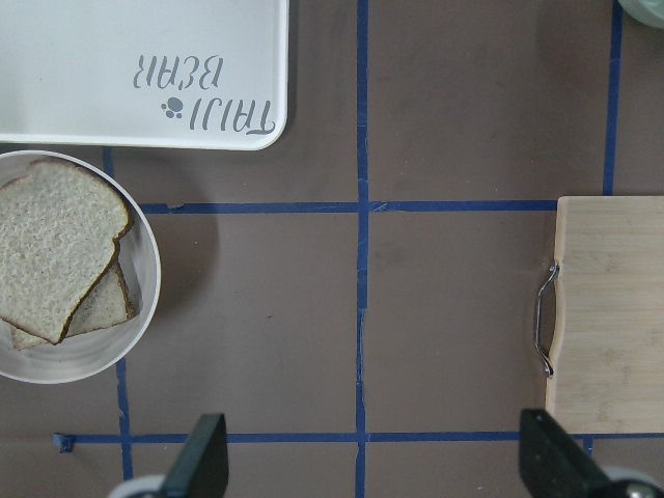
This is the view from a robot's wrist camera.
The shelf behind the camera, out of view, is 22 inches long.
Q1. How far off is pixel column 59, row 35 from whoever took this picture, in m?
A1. Estimated at 0.444 meters.

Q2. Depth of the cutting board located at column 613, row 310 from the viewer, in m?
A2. Maybe 0.466 meters.

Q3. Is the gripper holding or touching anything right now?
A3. No, its fingers are apart with nothing between them.

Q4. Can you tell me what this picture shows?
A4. It shows a brown surface marked with a grid of blue tape, with bread slices in a white bowl, a white tray with printed lettering, a wooden board with a metal handle, part of a pale green item at the top right corner, and two dark gripper fingers at the bottom.

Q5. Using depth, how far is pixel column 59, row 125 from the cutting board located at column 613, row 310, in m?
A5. ~0.559 meters

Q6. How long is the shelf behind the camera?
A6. The shelf behind the camera is 22 inches long.

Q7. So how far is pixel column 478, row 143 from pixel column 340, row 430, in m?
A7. Best guess: 0.318 meters.

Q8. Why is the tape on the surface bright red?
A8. The tape is blue, not red.

